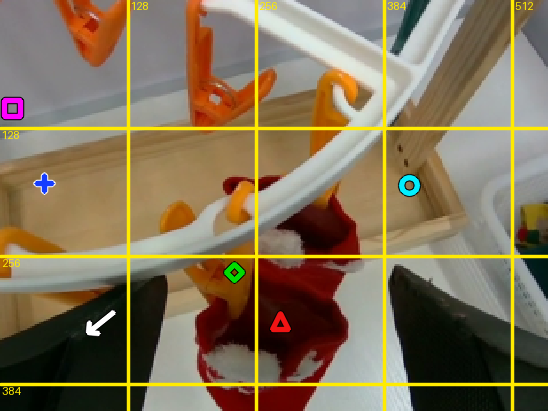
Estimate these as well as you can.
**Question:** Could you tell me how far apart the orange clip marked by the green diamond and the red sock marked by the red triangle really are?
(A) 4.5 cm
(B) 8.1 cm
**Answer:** (A) 4.5 cm

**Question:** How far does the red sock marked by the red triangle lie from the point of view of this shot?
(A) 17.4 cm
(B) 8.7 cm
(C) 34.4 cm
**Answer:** (A) 17.4 cm

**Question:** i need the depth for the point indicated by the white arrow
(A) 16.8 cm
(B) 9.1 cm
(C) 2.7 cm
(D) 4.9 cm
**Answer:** (B) 9.1 cm

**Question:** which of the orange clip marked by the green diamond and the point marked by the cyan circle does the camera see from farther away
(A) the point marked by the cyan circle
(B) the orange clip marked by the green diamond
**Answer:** (A) the point marked by the cyan circle

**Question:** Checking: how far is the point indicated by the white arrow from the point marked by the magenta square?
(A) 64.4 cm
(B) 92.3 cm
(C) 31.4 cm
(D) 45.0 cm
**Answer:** (A) 64.4 cm

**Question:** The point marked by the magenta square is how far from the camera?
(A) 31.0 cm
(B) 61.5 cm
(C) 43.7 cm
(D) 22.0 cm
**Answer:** (B) 61.5 cm

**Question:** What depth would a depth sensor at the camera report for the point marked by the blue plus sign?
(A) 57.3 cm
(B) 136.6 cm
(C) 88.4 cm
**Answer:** (A) 57.3 cm

